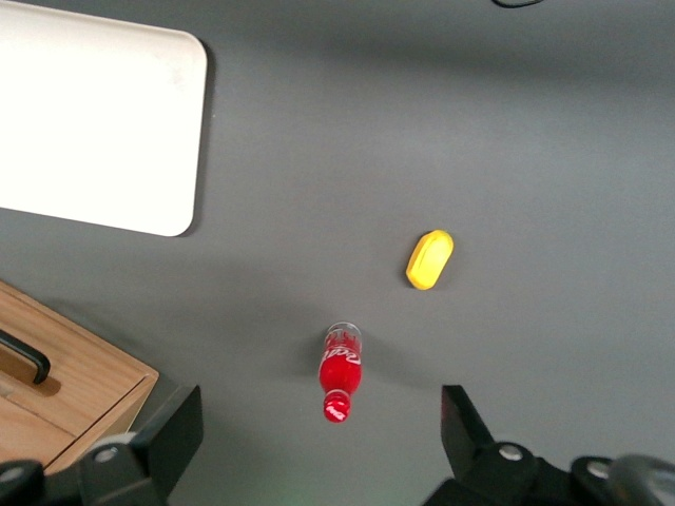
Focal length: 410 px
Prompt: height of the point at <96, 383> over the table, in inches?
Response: The point at <96, 383> is 3.3 inches above the table.

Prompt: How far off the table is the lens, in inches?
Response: The camera is 22.0 inches above the table.

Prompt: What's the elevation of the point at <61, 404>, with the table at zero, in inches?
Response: Relative to the table, the height of the point at <61, 404> is 5.6 inches.

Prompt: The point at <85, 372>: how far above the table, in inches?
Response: Measured up from the table, the point at <85, 372> is at 3.1 inches.

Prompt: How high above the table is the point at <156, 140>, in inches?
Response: The point at <156, 140> is 0.0 inches above the table.

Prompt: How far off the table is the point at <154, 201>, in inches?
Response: The point at <154, 201> is 0.0 inches above the table.

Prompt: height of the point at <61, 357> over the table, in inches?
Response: The point at <61, 357> is 3.0 inches above the table.

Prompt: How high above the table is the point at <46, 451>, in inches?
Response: Measured up from the table, the point at <46, 451> is at 7.9 inches.

